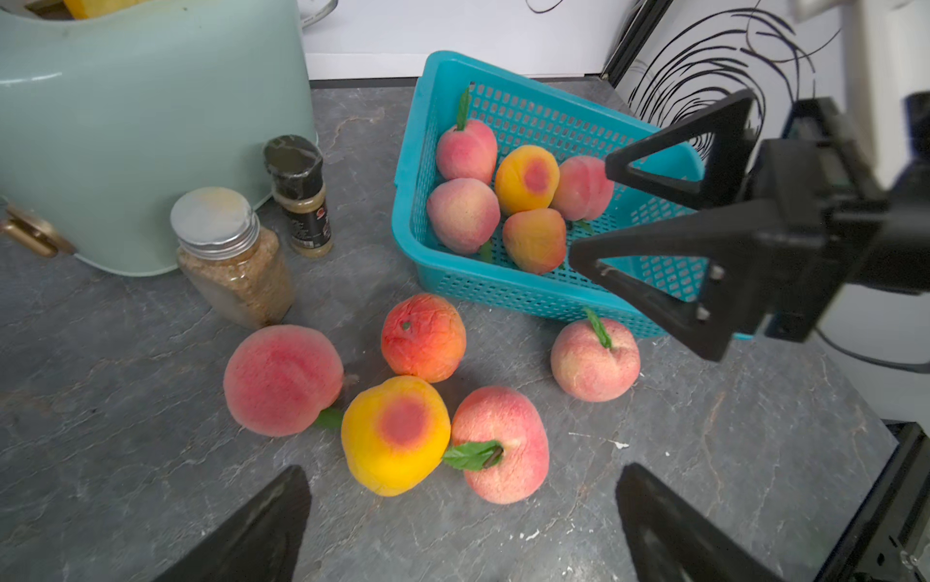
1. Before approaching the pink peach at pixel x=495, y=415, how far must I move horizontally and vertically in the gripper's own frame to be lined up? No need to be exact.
right by 2 cm, then down by 9 cm
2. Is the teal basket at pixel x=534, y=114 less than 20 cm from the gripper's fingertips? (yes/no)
no
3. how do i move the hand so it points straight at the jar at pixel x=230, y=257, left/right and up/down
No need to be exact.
left by 14 cm, then up by 2 cm
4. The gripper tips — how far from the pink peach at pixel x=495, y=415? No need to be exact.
15 cm
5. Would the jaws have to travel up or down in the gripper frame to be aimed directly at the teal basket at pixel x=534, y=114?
up
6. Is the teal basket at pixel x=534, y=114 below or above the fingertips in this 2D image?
above
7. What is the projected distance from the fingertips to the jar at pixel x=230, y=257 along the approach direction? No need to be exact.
13 cm
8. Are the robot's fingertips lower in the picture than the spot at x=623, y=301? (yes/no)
yes
